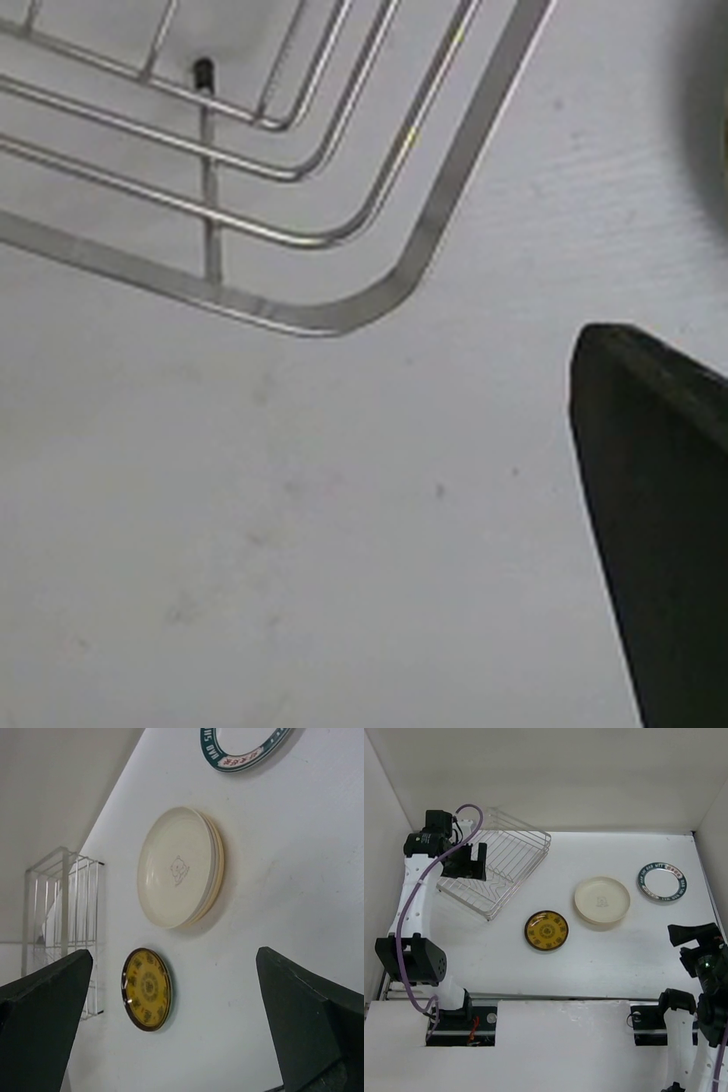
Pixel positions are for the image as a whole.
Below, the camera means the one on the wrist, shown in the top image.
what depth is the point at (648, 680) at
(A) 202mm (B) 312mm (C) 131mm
C
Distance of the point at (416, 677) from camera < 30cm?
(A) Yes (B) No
B
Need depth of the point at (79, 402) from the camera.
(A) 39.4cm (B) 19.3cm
A
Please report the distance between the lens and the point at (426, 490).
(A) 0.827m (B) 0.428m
B
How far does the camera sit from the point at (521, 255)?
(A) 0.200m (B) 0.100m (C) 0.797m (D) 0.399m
D
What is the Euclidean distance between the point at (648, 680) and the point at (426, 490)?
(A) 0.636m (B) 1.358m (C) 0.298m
C
